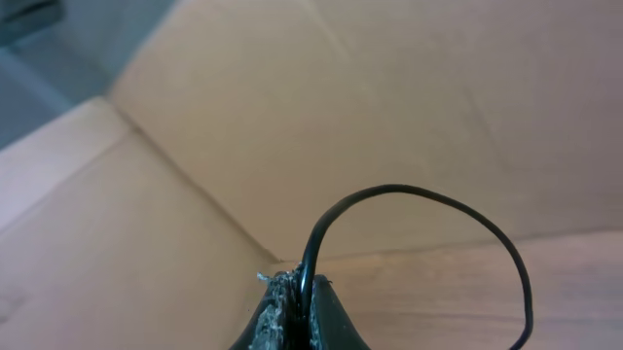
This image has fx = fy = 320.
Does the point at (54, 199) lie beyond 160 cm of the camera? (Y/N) N
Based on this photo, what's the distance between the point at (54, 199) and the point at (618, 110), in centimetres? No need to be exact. 115 cm
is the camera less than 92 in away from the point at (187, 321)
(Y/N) Y
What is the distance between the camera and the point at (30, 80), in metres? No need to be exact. 2.16 m
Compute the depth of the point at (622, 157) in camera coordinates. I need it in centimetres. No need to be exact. 45 cm
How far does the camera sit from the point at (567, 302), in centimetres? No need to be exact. 50 cm
